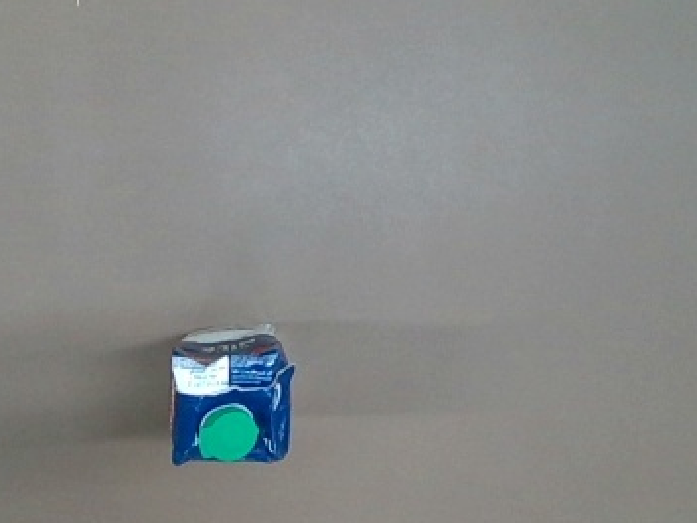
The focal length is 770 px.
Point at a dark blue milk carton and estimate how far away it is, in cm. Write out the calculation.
Location: (230, 372)
Edge pixels: (172, 394), (289, 394)
Span in pixels = 289 - 172 = 117 px
Real span ≈ 7.1 cm
Distance = focal length · real span / span in pixels = 770 · 7.1 / 117 = 46.7 cm
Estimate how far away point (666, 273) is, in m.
0.638
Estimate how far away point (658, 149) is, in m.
0.627
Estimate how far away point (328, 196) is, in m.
0.627
